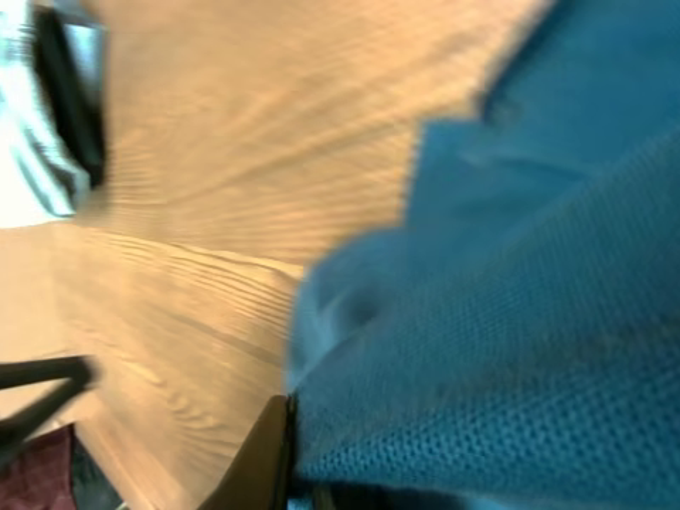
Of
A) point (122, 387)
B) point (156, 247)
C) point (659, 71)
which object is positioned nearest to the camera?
point (659, 71)

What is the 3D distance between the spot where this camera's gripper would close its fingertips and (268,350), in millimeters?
267

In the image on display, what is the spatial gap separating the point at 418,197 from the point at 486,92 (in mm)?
58

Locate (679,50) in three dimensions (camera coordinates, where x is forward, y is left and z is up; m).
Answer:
(0.163, -0.113, 0.069)

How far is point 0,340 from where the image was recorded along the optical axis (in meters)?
0.770

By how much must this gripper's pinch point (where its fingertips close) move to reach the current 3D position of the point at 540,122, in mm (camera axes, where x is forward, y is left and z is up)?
(100, -90, 89)

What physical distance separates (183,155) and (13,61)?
0.772ft

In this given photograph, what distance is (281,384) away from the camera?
1.141 feet

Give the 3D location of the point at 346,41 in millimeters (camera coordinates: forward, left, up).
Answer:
(263, -3, 122)

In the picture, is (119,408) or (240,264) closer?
(240,264)

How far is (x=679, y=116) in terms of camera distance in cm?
16.4

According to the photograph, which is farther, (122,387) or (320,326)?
(122,387)

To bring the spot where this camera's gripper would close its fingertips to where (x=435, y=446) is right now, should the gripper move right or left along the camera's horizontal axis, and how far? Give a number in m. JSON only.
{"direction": "right", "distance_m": 0.023}

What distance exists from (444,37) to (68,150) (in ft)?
1.545

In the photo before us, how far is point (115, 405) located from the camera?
2.155 ft

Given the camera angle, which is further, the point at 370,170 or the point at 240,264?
the point at 240,264

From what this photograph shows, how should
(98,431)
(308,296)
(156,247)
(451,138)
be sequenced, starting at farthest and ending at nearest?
(98,431) → (156,247) → (308,296) → (451,138)

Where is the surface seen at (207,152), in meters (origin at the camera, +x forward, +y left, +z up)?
(0.383, 0.113, 0.088)

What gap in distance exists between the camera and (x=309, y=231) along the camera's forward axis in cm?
30.4

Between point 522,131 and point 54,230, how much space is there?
85.0cm

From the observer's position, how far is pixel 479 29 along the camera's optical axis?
0.209 m

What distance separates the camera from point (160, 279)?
1.588 feet

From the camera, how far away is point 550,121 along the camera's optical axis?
0.629 feet

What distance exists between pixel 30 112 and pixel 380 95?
1.392 ft

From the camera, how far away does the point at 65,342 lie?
0.834 metres

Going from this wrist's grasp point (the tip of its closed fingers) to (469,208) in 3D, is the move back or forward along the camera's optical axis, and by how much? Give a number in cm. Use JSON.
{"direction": "forward", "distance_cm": 12.2}

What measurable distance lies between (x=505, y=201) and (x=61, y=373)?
222 mm
